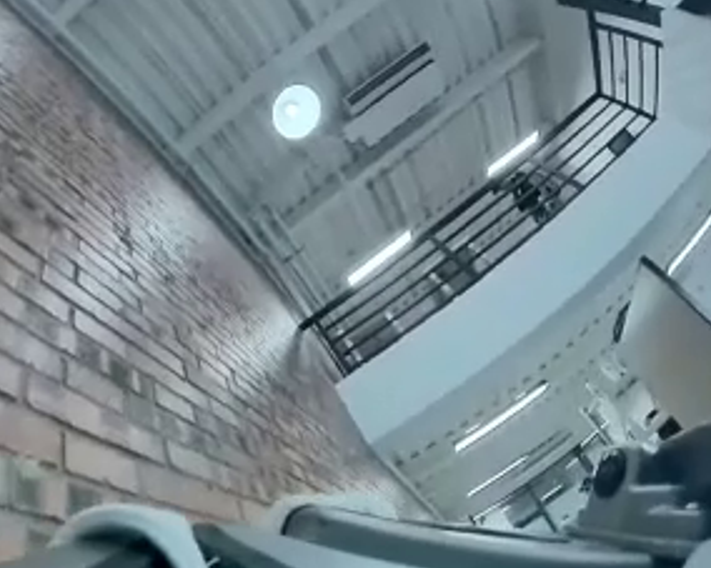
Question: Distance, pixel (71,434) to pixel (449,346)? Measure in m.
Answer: 3.21 meters

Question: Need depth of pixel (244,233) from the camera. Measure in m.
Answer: 4.84 meters

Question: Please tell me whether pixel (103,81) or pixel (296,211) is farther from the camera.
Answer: pixel (296,211)

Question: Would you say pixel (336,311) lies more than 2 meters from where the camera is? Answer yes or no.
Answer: yes

